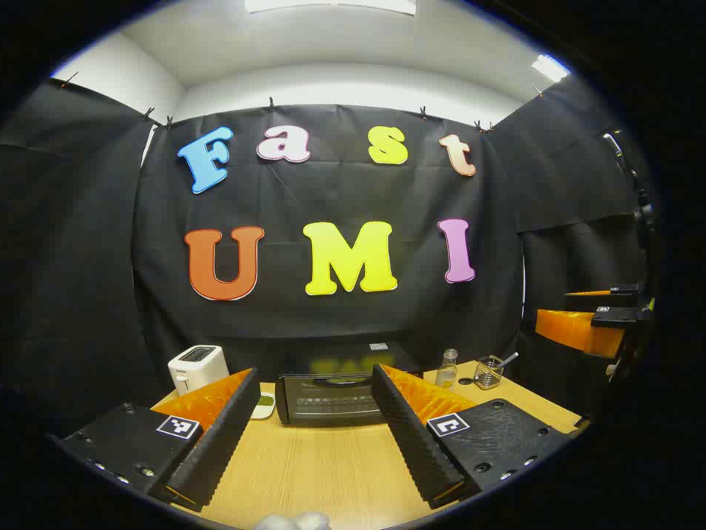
### Report the depth value at the spot at [415, 433]. I need it in millimetres. No need to be exact.
Around 68 millimeters.

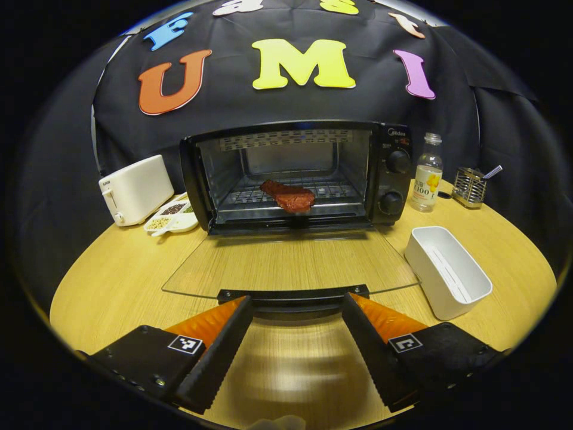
### Report the depth value at the spot at [422, 261]. I need it in millimetres. No need to be exact.
Around 179 millimeters.

